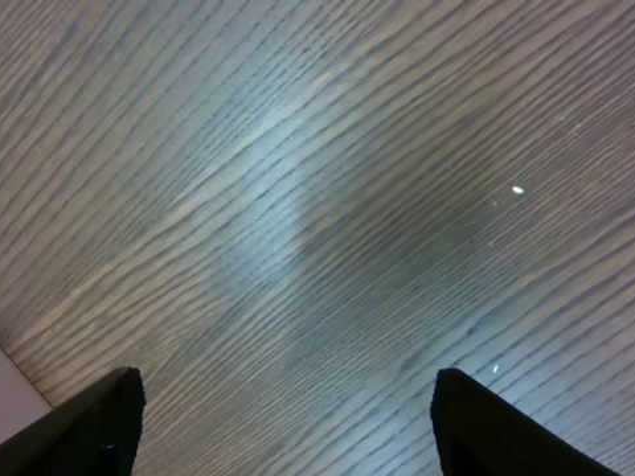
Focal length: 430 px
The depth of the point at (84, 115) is 25.1 centimeters.
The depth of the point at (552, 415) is 27.5 centimeters.
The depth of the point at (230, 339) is 27.3 centimeters.
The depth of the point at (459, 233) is 25.8 centimeters.
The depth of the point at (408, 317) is 26.7 centimeters.
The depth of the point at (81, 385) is 28.2 centimeters.
